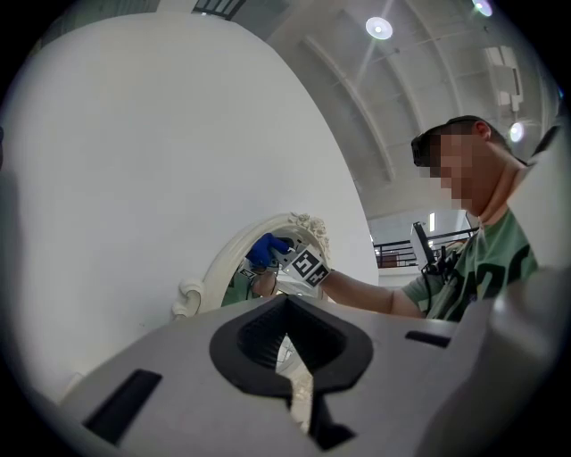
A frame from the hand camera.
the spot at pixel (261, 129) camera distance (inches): 20.9
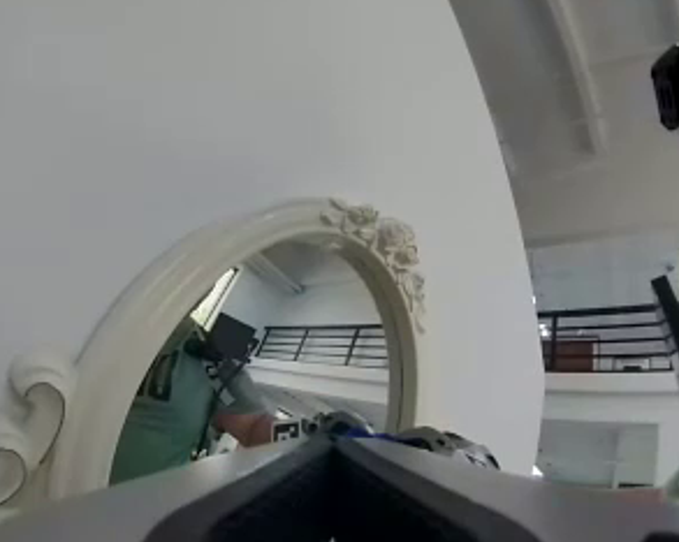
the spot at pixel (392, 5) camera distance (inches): 32.9
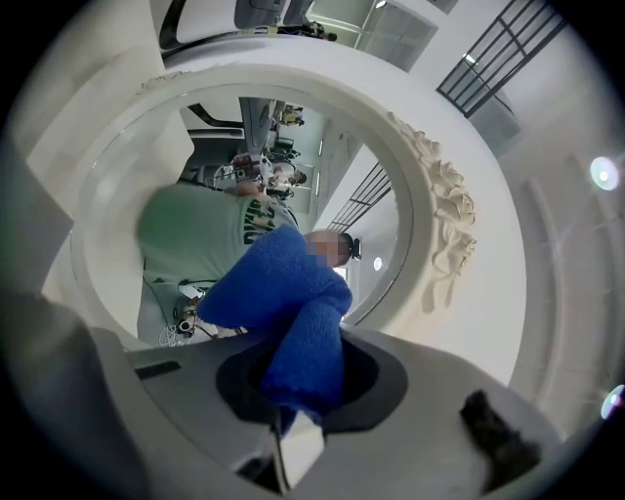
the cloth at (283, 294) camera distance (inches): 4.0
